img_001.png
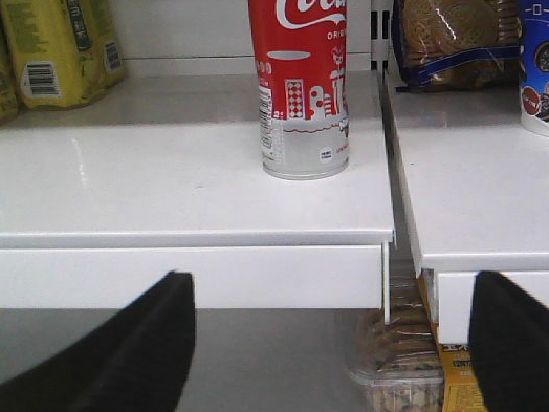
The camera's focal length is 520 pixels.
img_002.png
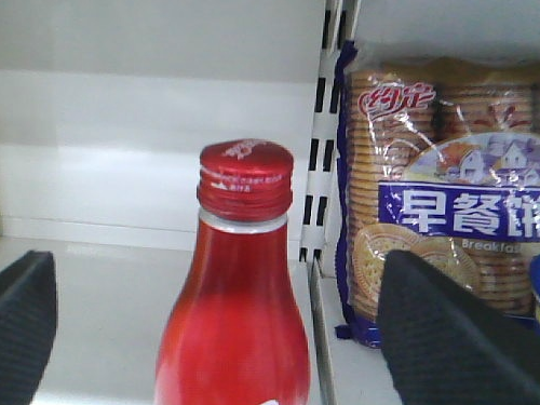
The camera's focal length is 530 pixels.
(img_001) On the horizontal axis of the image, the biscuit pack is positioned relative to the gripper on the left.
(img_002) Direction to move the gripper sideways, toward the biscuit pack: right.
